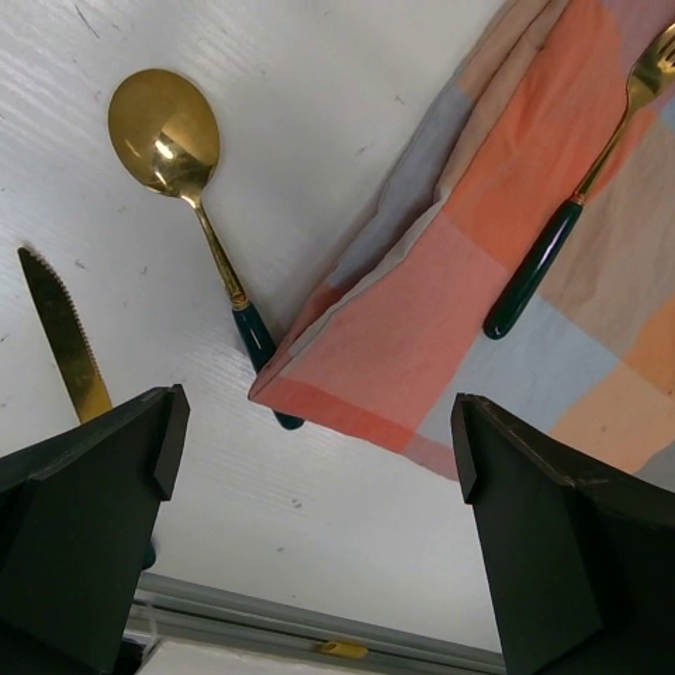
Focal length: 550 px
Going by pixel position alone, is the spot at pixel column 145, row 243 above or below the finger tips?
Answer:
In the photo, the spot at pixel column 145, row 243 is above the finger tips.
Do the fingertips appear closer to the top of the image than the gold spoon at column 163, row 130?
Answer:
No.
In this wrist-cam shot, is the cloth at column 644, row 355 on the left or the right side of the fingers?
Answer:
From what I can see, right.
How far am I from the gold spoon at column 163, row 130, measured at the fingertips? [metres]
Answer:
0.133m.
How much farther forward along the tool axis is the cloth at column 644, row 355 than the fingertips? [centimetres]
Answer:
13.8cm from the fingertips.
